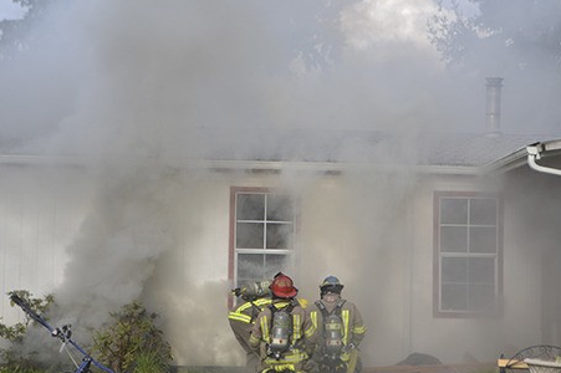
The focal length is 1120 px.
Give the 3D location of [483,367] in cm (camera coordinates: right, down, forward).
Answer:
(257, 229, 1407)

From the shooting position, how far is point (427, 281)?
15953mm

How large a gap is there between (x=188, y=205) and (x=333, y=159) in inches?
85.0

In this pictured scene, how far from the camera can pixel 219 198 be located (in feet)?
51.8

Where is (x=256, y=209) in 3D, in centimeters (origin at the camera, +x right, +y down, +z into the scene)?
(-33, 33, 1585)

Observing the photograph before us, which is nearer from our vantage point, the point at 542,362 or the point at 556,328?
the point at 542,362

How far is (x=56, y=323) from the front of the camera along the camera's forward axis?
15.1m

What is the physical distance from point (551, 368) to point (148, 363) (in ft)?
20.6

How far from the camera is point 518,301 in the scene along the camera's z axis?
15.9 m

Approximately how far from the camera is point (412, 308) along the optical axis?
15.9 meters

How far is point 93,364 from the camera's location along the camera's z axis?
13.6 m

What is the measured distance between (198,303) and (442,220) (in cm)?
368

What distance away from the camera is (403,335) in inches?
620

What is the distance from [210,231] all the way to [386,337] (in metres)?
2.89

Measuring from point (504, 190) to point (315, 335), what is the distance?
4.37 metres

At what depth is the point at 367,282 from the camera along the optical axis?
15.8 metres

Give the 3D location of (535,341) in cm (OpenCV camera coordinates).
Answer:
(365, 222, 1590)

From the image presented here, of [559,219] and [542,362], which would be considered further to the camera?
[559,219]

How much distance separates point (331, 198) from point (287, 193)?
623mm

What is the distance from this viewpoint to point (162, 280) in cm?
1564

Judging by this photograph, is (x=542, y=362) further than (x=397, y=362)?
No
